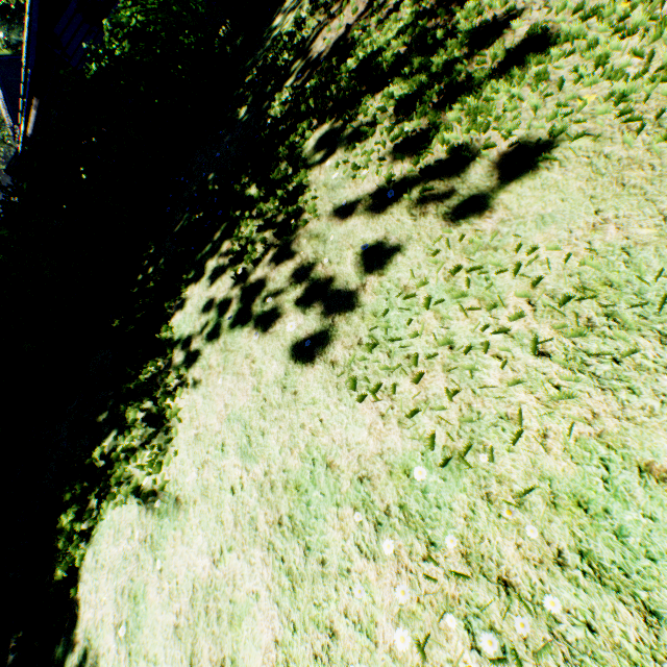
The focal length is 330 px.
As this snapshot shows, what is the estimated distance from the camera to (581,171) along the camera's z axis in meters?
2.28

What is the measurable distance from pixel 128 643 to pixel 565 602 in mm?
3636

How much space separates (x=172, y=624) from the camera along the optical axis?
9.11 ft

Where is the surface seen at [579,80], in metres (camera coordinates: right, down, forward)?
(1.87, -1.91, 2.53)

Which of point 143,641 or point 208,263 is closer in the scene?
point 143,641

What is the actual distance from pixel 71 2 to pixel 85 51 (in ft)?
28.1

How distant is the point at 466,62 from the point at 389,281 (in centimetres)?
247

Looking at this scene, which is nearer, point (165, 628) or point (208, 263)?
point (165, 628)

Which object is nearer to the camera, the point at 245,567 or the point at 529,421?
the point at 529,421

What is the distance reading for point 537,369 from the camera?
1946mm

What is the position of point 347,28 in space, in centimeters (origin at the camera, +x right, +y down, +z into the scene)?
(22, -479, 524)

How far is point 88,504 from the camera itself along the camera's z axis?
4.49m

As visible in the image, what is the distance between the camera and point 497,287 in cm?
230

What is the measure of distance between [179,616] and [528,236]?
159 inches

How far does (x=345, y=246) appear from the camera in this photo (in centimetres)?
333

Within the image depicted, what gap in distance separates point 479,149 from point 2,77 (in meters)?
61.7

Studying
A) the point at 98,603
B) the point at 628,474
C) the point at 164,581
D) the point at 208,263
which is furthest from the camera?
the point at 208,263

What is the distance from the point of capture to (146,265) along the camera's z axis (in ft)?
22.9

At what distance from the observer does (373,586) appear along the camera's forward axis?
6.42 ft

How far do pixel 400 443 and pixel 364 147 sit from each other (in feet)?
10.3

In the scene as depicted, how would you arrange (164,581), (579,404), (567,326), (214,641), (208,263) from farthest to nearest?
(208,263) → (164,581) → (214,641) → (567,326) → (579,404)

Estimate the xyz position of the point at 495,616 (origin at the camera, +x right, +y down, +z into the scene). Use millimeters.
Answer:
(784, 1370, 1614)

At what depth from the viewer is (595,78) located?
2.41 meters
